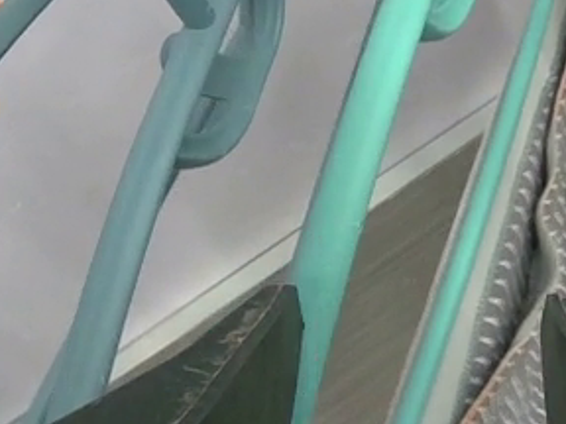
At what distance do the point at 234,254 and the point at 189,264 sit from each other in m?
0.038

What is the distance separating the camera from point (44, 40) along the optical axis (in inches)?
19.87

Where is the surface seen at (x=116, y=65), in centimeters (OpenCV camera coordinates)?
(-9.7, -8.9, 53.7)

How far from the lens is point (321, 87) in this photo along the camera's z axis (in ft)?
2.048

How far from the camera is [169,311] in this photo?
732 mm

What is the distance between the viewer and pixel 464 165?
0.693m

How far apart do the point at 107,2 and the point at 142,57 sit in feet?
0.153

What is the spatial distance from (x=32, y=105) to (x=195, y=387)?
46.2cm

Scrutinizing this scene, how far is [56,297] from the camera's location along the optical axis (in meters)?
0.662

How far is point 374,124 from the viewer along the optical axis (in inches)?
6.18

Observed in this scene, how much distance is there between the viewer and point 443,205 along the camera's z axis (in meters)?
0.684

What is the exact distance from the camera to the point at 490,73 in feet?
2.260

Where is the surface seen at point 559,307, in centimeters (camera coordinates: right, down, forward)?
(4.3, 1.5, 12.7)

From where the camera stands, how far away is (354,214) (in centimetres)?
15.6

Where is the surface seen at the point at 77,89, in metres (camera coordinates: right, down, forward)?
(-0.120, -0.074, 0.538)

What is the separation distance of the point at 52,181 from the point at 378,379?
26.9 cm
